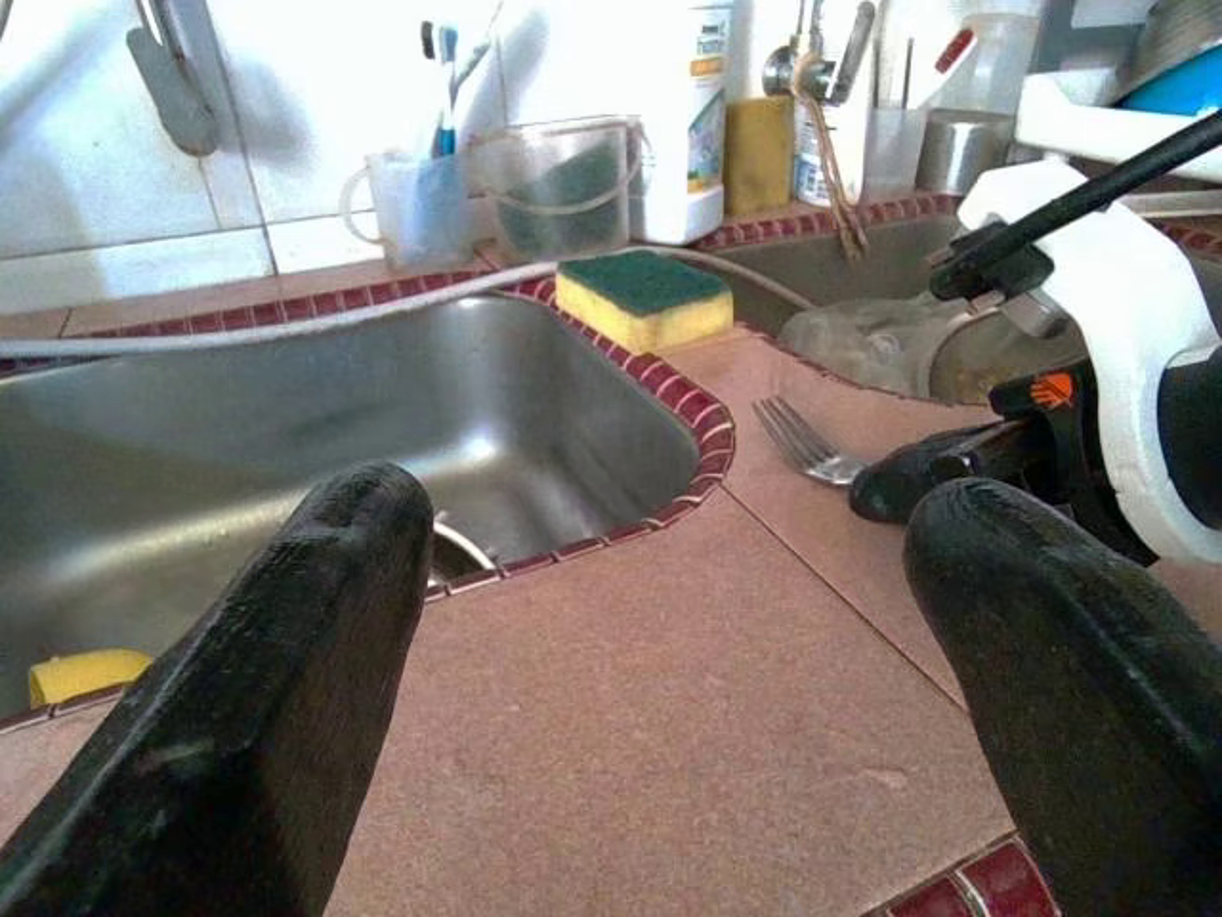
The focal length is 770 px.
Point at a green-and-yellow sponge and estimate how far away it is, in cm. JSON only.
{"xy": [646, 300], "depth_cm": 42.9}
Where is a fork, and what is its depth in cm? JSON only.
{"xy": [799, 444], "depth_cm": 33.4}
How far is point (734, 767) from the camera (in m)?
0.20
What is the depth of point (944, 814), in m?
0.18
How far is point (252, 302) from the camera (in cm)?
51.8
